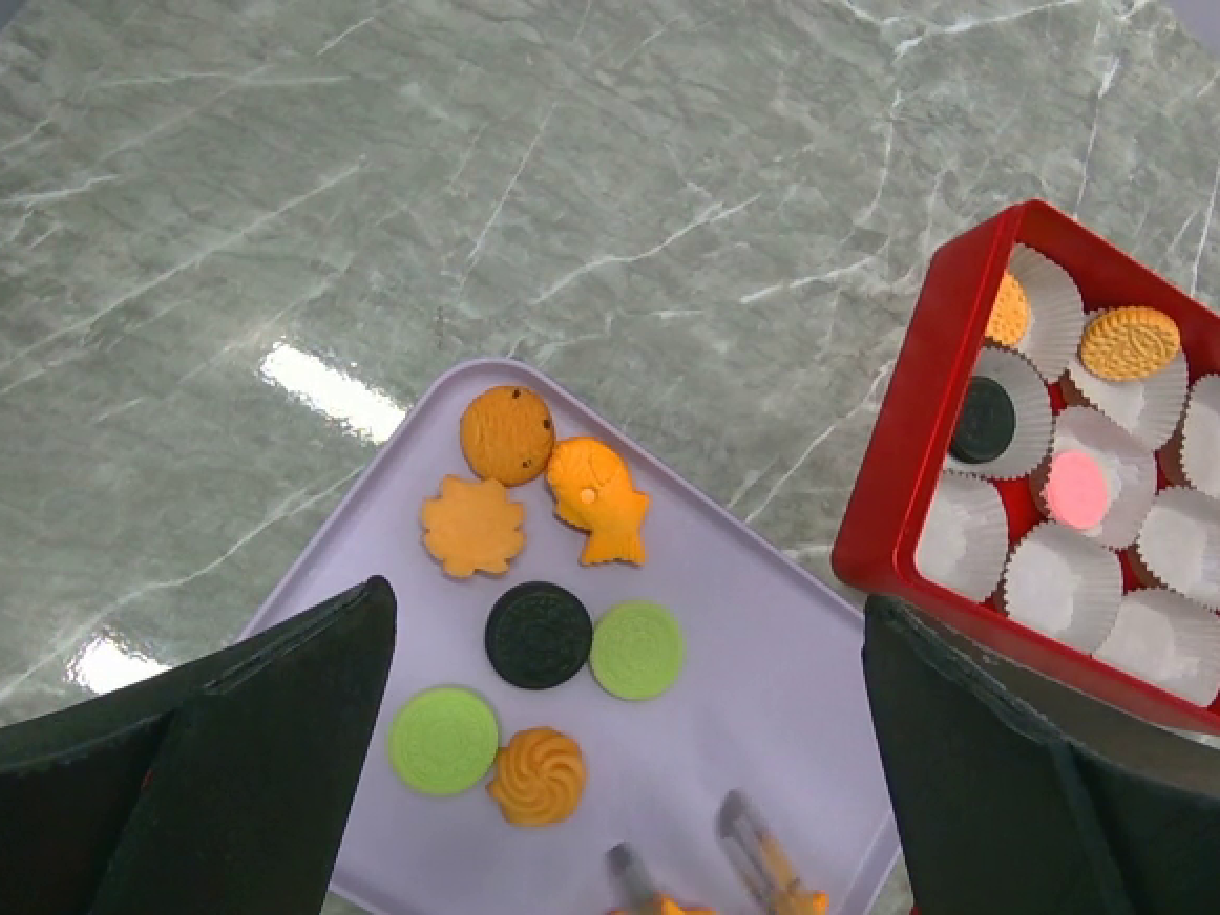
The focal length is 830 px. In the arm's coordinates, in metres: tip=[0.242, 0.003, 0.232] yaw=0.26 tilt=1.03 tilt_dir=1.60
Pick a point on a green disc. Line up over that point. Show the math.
Green disc: pixel (444, 733)
Where the gripper would land: (474, 599)
Offset right in the picture ≈ -0.011 m
Offset up in the picture ≈ -0.056 m
Picture right, in the arm's axes = (cos(yaw), sin(yaw)) = (cos(0.26), sin(0.26)) = (0.966, 0.257)
Picture up, in the arm's axes = (-sin(yaw), cos(yaw)) = (-0.257, 0.966)
Move = offset right × picture right + offset up × picture up = -0.011 × (0.966, 0.257) + (-0.056) × (-0.257, 0.966) = (0.004, -0.057) m
New position = tip + move = (0.242, 0.003) + (0.004, -0.057) = (0.246, -0.054) m
Distance to move = √(0.004² + (-0.057)²) = 0.057 m
Lined up to begin with (within 0.02 m)? 0.057 ≥ 0.02, so no
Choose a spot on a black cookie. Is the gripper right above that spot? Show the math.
Black cookie: pixel (538, 630)
Where the gripper would land: (474, 599)
Offset right in the picture ≈ 0.026 m
Offset up in the picture ≈ -0.013 m
Picture right, in the arm's axes = (cos(yaw), sin(yaw)) = (cos(0.26), sin(0.26)) = (0.966, 0.257)
Picture up, in the arm's axes = (-sin(yaw), cos(yaw)) = (-0.257, 0.966)
Move = offset right × picture right + offset up × picture up = 0.026 × (0.966, 0.257) + (-0.013) × (-0.257, 0.966) = (0.028, -0.006) m
New position = tip + move = (0.242, 0.003) + (0.028, -0.006) = (0.270, -0.003) m
Distance to move = √(0.028² + (-0.006)²) = 0.029 m
Lined up (within 0.02 m)? 0.029 ≥ 0.02, so no
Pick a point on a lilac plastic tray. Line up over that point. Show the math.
Lilac plastic tray: pixel (767, 718)
Where the gripper would land: (474, 599)
Offset right in the picture ≈ 0.139 m
Offset up in the picture ≈ -0.057 m
Picture right, in the arm's axes = (cos(yaw), sin(yaw)) = (cos(0.26), sin(0.26)) = (0.966, 0.257)
Picture up, in the arm's axes = (-sin(yaw), cos(yaw)) = (-0.257, 0.966)
Move = offset right × picture right + offset up × picture up = 0.139 × (0.966, 0.257) + (-0.057) × (-0.257, 0.966) = (0.149, -0.019) m
New position = tip + move = (0.242, 0.003) + (0.149, -0.019) = (0.391, -0.016) m
Distance to move = √(0.149² + (-0.019)²) = 0.150 m
Lined up to begin with (within 0.02 m)? 0.150 ≥ 0.02, so no
